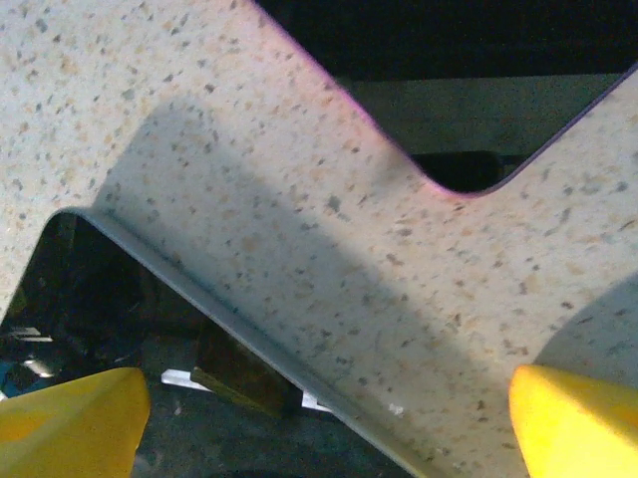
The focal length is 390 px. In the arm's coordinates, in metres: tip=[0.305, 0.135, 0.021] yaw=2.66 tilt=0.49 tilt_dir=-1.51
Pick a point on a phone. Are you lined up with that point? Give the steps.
Phone: at (101, 304)
Where the gripper would land: (338, 369)
Gap right in the picture ≈ -0.072 m
Gap up in the picture ≈ 0.017 m
Picture right, in the arm's axes = (cos(yaw), sin(yaw)) = (cos(2.66), sin(2.66)) = (-0.886, 0.463)
Picture up, in the arm's axes = (-sin(yaw), cos(yaw)) = (-0.463, -0.886)
Move = gap right · picture right + gap up · picture up = -0.072 · (-0.886, 0.463) + 0.017 · (-0.463, -0.886) = (0.056, -0.048) m
Target = tip + move = (0.305, 0.135) + (0.056, -0.048) = (0.361, 0.087) m
Length of the move = √(0.056² + (-0.048)²) = 0.074 m
Lined up (within 0.02 m)? 0.074 ≥ 0.02, so no
